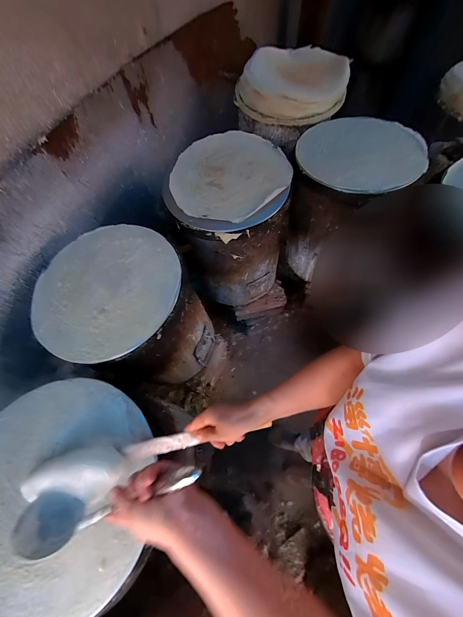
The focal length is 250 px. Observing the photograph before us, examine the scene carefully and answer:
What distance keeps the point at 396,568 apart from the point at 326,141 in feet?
3.218

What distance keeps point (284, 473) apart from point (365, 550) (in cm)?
111.5

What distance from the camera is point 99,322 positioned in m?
0.584

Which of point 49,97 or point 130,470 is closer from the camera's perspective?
point 130,470

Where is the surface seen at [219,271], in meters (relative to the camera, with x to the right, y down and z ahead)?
(-0.040, -0.130, 0.889)

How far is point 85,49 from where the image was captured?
2.567 feet

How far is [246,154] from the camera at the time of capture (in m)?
0.791

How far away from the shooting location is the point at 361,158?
0.774 metres

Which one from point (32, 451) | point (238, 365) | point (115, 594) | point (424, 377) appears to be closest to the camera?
point (424, 377)

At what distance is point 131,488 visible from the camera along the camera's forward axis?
31.5cm

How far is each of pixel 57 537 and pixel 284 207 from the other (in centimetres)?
84.0

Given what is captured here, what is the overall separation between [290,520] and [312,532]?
0.094 m

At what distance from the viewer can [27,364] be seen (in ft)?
2.435

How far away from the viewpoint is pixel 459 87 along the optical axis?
2.664 ft

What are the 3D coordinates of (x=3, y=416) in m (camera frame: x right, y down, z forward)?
(-0.452, 0.215, 0.504)

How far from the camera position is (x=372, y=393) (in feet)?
0.875

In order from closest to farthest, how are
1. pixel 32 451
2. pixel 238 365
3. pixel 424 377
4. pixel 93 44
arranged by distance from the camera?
pixel 424 377 < pixel 32 451 < pixel 93 44 < pixel 238 365

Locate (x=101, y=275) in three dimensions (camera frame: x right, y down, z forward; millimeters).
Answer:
(-323, -81, 631)

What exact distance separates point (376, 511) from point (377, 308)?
3.382ft

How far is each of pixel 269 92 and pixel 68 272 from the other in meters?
0.963

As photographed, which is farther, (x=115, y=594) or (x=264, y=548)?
(x=264, y=548)

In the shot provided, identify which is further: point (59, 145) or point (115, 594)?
point (59, 145)
